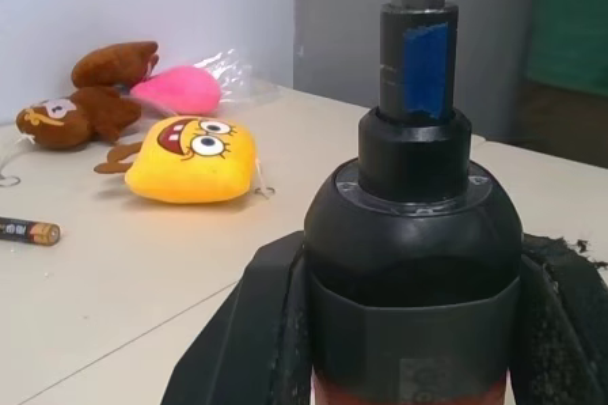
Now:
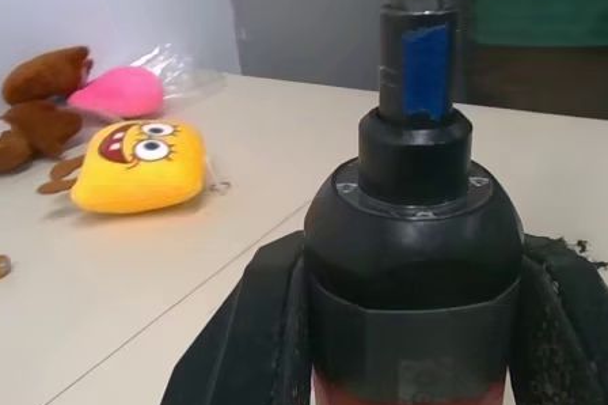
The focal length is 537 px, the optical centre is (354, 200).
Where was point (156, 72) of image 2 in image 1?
[216, 76]
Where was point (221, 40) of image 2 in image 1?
[280, 54]
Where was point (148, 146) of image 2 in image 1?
[205, 141]
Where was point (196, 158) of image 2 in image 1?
[247, 159]
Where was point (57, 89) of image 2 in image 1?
[124, 78]
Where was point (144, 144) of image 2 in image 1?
[201, 139]
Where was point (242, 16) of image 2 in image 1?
[303, 34]
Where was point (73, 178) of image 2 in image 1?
[129, 162]
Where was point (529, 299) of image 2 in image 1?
on the gripper
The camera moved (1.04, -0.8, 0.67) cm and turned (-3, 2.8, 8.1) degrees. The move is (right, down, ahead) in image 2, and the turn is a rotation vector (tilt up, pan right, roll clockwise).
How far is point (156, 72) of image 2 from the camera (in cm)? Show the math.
Same point in image 1: (216, 76)
Lens distortion: small
Without the rotation = (216, 76) rotated by (3, -2.8, -8.1) degrees = (167, 67)
Parallax in x = 167 - 156 = 11 px
Pixels from centre = 167 - 354 = -187 px
Depth = (focal length * move right - pixels from centre * move ahead) / parallax = (537 * 1.04 - (-187) * 0.67) / 11 = (558.48 - (-125.29)) / 11 = 683.77 / 11 = 62.2 cm
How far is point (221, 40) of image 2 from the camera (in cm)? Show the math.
Same point in image 1: (280, 54)
Lens distortion: small
Without the rotation = (280, 54) rotated by (3, -2.8, -8.1) degrees = (229, 36)
Parallax in x = 229 - 221 = 8 px, too small to triangulate
Estimated depth ≈ 81.9 cm
